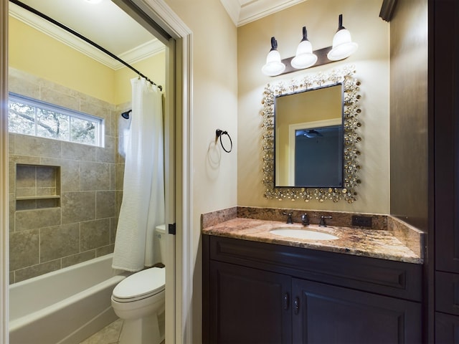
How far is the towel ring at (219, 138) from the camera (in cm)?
157.3
